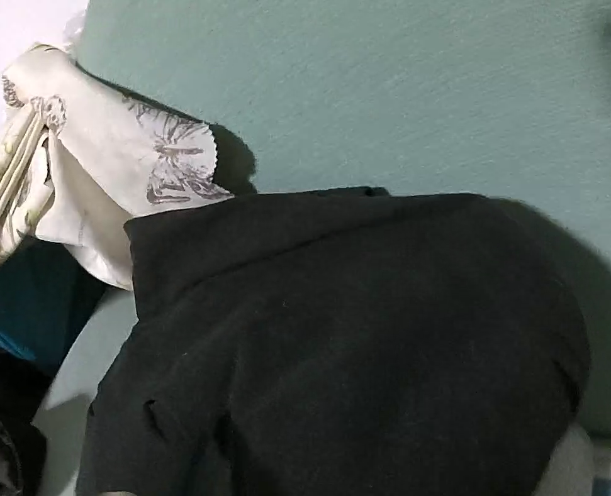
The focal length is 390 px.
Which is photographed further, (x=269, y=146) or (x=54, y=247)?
(x=54, y=247)

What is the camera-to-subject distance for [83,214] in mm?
223

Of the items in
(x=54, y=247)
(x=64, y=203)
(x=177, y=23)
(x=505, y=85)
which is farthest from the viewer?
(x=54, y=247)

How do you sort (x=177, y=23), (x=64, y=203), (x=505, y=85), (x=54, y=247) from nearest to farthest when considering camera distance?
1. (x=505, y=85)
2. (x=177, y=23)
3. (x=64, y=203)
4. (x=54, y=247)

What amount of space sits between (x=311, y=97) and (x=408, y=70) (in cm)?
4.4

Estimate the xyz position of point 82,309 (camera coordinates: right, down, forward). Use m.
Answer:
(-0.221, 0.055, 0.338)

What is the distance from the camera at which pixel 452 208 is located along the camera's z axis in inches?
5.86

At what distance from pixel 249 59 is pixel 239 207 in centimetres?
6.8

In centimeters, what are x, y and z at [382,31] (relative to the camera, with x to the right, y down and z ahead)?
(2.7, -7.4, 11.6)

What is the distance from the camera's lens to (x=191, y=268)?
0.172 meters

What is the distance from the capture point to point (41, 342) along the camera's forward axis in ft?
0.996

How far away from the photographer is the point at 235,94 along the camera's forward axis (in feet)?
0.544

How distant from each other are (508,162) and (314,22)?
84 mm

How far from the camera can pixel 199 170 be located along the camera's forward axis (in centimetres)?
18.9

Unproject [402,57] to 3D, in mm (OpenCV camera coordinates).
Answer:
(34, -66, 119)

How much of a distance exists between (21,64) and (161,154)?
16.7 centimetres

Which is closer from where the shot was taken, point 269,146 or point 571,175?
point 571,175

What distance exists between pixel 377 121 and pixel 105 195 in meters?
0.175

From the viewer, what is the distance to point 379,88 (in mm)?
134

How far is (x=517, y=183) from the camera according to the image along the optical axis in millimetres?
131

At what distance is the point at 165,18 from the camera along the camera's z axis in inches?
5.78

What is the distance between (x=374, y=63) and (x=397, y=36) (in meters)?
0.015

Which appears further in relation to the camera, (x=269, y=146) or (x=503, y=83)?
(x=269, y=146)
